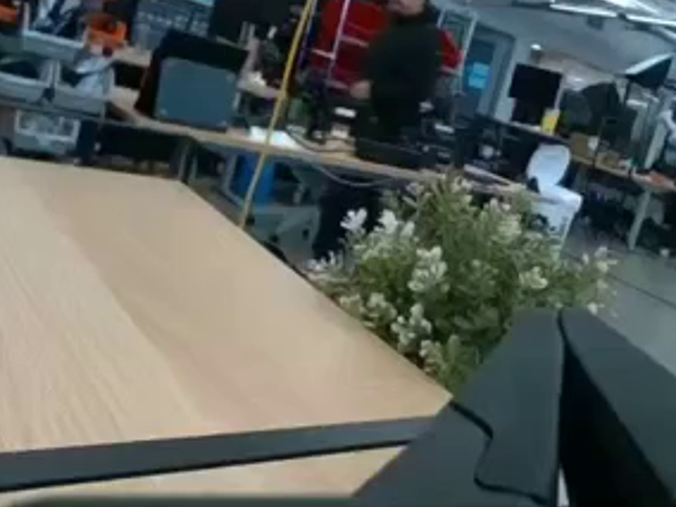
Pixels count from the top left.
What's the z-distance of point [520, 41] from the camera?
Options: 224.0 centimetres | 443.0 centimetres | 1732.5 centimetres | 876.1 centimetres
443.0 centimetres
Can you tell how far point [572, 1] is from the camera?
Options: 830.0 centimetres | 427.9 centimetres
427.9 centimetres
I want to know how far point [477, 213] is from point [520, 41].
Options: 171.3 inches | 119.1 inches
171.3 inches
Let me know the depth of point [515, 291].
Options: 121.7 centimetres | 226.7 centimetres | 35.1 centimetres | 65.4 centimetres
35.1 centimetres
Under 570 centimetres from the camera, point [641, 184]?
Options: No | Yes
Yes
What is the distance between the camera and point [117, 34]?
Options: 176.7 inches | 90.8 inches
90.8 inches
